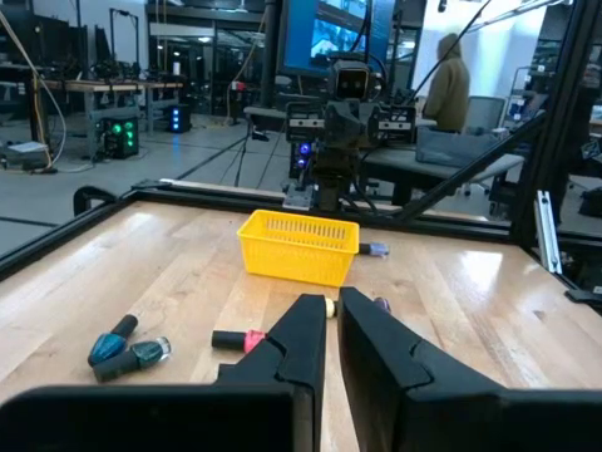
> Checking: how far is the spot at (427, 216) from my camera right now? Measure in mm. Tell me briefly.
Looking through the camera, the spot at (427, 216) is about 794 mm away.
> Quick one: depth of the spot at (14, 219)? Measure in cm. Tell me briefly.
The camera sees the spot at (14, 219) at a depth of 270.6 cm.
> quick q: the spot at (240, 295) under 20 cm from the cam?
no
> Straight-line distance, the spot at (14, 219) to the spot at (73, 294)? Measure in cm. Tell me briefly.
The distance from the spot at (14, 219) to the spot at (73, 294) is 284.6 cm.
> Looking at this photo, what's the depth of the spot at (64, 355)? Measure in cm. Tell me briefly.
In this image, the depth of the spot at (64, 355) is roughly 34.3 cm.
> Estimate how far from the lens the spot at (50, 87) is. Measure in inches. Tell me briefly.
Along the camera's viewing axis, the spot at (50, 87) is 151.5 in out.
